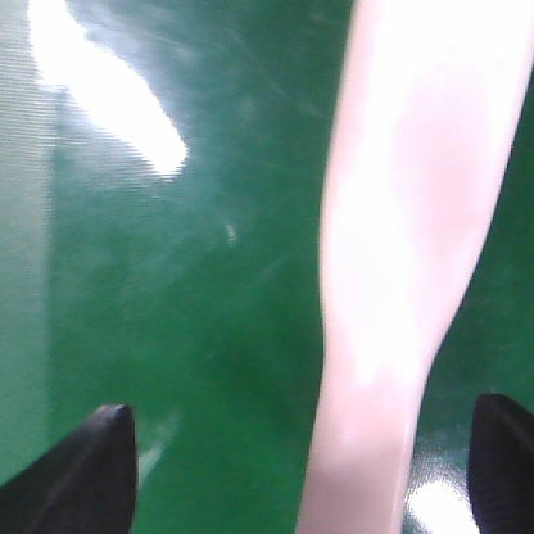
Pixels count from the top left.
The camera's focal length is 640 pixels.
- The scoop @ column 437, row 69: how far in front of the fingers, along the direction the hand points in mm?
- Around 41 mm to go.
- Does pointing the jaws straight at the scoop @ column 437, row 69 require an upward or a downward shift in the gripper camera image?
- Shift up.
- For alignment with the scoop @ column 437, row 69, is a left correction of the hand required?
- no
